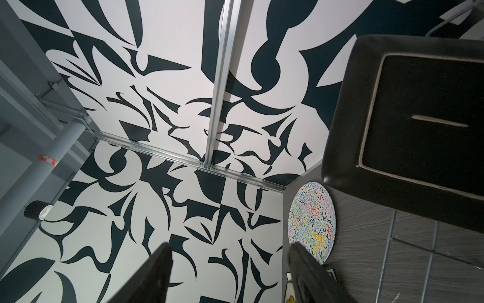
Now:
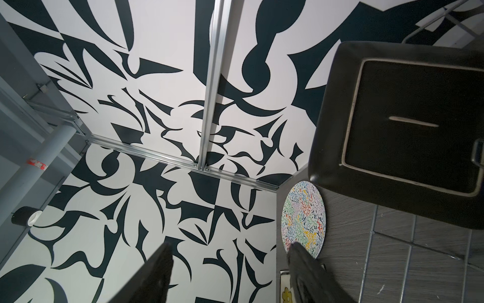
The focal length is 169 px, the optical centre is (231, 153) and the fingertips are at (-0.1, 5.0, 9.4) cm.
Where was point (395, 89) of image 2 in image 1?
[420, 85]
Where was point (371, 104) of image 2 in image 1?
[392, 102]
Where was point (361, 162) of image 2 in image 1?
[380, 164]
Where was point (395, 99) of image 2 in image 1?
[419, 96]
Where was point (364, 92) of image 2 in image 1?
[385, 89]
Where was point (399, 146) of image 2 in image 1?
[423, 147]
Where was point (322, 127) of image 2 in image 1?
[337, 126]
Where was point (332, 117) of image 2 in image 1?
[348, 116]
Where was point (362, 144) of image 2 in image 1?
[381, 144]
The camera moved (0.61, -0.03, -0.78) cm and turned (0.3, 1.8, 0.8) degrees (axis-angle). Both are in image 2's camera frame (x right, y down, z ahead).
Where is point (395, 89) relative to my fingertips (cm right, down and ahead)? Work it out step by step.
In image 1: (420, 85)
Lens distortion: small
With the camera's turn undone = (420, 85) rotated by (-0.3, -1.8, -0.8) degrees = (407, 86)
Disparity in x = 407 - 395 = 12 px
Pixels from centre = 407 - 231 = 176 px
Depth = (focal length · move right - pixels from centre · move ahead) / disparity = (169 · 0.61 - 176 · (-0.78)) / 12 = (103.09 - (-137.28)) / 12 = 240.37 / 12 = 20.0 cm
Right of the camera ≈ 19.5 cm
Down from the camera ≈ -7.2 cm
Offset = (right, down, depth) - fingertips = (19.5, -7.2, 20.0) - (-0.1, 5.0, 9.4) = (19.6, -12.2, 10.6) cm
Between the fingers? no
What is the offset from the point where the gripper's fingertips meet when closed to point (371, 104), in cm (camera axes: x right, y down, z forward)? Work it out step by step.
In image 1: (392, 102)
Lens distortion: small
With the camera's turn undone = (392, 102) rotated by (-0.3, -1.8, -0.8) degrees = (381, 102)
Disparity in x = 381 - 371 = 10 px
Pixels from centre = 381 - 231 = 150 px
Depth = (focal length · move right - pixels from centre · move ahead) / disparity = (169 · 0.61 - 150 · (-0.78)) / 10 = (103.09 - (-117)) / 10 = 220.09 / 10 = 22.0 cm
Right of the camera ≈ 18.3 cm
Down from the camera ≈ -5.9 cm
Offset = (right, down, depth) - fingertips = (18.3, -5.9, 22.0) - (-0.1, 5.0, 9.4) = (18.4, -10.9, 12.6) cm
Between the fingers? no
